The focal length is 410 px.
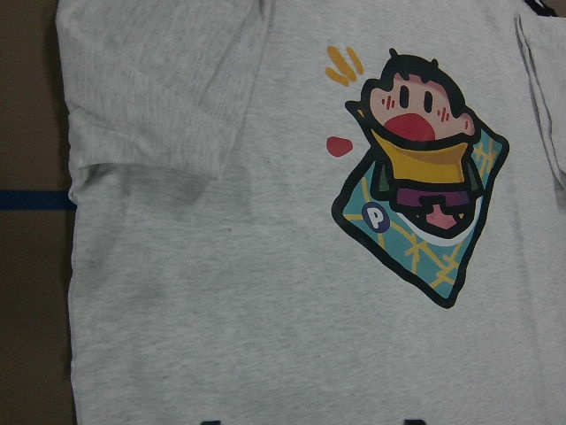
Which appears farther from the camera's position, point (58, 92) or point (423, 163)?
point (423, 163)

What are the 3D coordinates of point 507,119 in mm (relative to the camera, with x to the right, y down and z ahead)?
(219, -93, 403)

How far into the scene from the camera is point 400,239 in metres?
0.315

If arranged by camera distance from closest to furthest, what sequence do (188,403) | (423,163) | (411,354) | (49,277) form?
(49,277), (188,403), (411,354), (423,163)

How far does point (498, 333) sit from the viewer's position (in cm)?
35.4

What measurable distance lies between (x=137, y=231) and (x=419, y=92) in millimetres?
258

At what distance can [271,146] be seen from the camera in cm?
27.4

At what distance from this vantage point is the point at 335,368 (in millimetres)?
273

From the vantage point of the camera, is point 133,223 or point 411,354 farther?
point 411,354

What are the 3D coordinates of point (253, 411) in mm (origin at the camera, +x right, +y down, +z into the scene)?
(-18, 116, 243)

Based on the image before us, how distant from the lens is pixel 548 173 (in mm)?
425

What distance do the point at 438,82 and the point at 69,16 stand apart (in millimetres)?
290

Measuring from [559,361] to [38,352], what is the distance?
433 mm

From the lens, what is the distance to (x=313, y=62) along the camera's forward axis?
30.1cm

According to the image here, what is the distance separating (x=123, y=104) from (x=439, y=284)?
0.263 m

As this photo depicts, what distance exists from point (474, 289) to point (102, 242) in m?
0.292

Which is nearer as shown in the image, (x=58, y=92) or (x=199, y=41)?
(x=58, y=92)

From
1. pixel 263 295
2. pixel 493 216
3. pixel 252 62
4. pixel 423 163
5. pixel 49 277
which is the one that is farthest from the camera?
pixel 493 216

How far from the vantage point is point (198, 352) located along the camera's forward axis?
23.2 centimetres

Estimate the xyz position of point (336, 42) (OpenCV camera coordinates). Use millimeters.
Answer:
(41, -132, 315)

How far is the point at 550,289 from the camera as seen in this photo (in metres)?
0.399

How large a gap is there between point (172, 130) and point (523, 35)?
0.407 metres

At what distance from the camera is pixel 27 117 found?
212 millimetres
